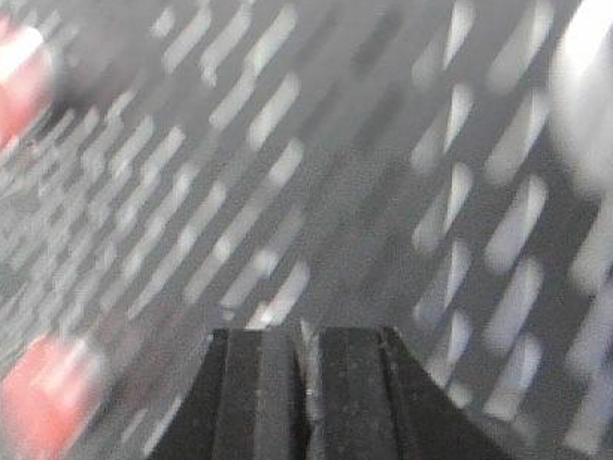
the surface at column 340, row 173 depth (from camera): 18 cm
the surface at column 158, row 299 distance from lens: 24 cm
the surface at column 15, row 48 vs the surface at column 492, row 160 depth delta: 10 cm
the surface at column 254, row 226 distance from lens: 21 cm
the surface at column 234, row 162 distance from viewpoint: 20 cm
